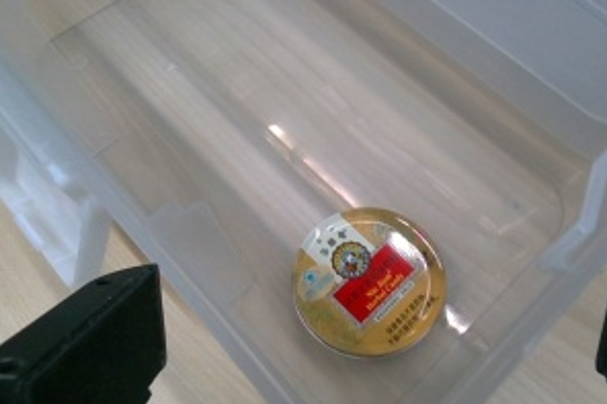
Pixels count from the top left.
Is the breadth of the round candy tin seen at (368, 279) smaller than 10 cm?
(A) Yes
(B) No
Answer: (A)
Tell me the distance from the camera to the round candy tin seen at (368, 279).
(A) 20.5 cm
(B) 35.4 cm
Answer: (A)
